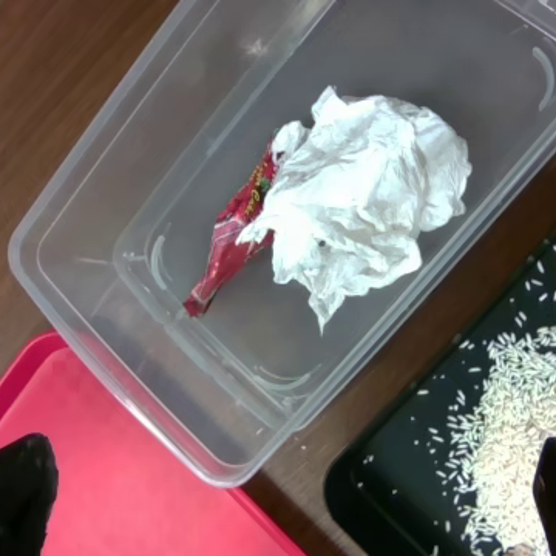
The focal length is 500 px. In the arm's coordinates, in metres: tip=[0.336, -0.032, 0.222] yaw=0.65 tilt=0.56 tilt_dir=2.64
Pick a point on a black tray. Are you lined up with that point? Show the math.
Black tray: at (386, 494)
Going straight down, the gripper lands at: (386, 361)
Gap right in the picture ≈ 0.001 m
Gap up in the picture ≈ -0.083 m
Picture right, in the arm's axes = (cos(yaw), sin(yaw)) = (cos(0.65), sin(0.65)) = (0.796, 0.605)
Picture up, in the arm's axes = (-sin(yaw), cos(yaw)) = (-0.605, 0.796)
Move = gap right × picture right + gap up × picture up = 0.001 × (0.796, 0.605) + (-0.083) × (-0.605, 0.796) = (0.051, -0.065) m
Goal = tip + move = (0.336, -0.032) + (0.051, -0.065) = (0.387, -0.097) m
Distance to move = √(0.051² + (-0.065)²) = 0.083 m
Lined up (within 0.02 m)? 0.083 ≥ 0.02, so no
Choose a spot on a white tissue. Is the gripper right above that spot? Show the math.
White tissue: at (366, 190)
Going straight down, the gripper lands at: (386, 361)
Gap right in the picture ≈ -0.007 m
Gap up in the picture ≈ 0.101 m
Picture right, in the arm's axes = (cos(yaw), sin(yaw)) = (cos(0.65), sin(0.65)) = (0.796, 0.605)
Picture up, in the arm's axes = (-sin(yaw), cos(yaw)) = (-0.605, 0.796)
Move = gap right × picture right + gap up × picture up = -0.007 × (0.796, 0.605) + 0.101 × (-0.605, 0.796) = (-0.067, 0.076) m
Goal = tip + move = (0.336, -0.032) + (-0.067, 0.076) = (0.269, 0.044) m
Distance to move = √((-0.067)² + 0.076²) = 0.101 m
Lined up (within 0.02 m)? 0.101 ≥ 0.02, so no
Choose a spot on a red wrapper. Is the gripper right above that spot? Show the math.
Red wrapper: at (232, 254)
Going straight down, the gripper lands at: (386, 361)
Gap right in the picture ≈ -0.096 m
Gap up in the picture ≈ 0.068 m
Picture right, in the arm's axes = (cos(yaw), sin(yaw)) = (cos(0.65), sin(0.65)) = (0.796, 0.605)
Picture up, in the arm's axes = (-sin(yaw), cos(yaw)) = (-0.605, 0.796)
Move = gap right × picture right + gap up × picture up = -0.096 × (0.796, 0.605) + 0.068 × (-0.605, 0.796) = (-0.118, -0.004) m
Goal = tip + move = (0.336, -0.032) + (-0.118, -0.004) = (0.218, -0.036) m
Distance to move = √((-0.118)² + (-0.004)²) = 0.118 m
Lined up (within 0.02 m)? 0.118 ≥ 0.02, so no
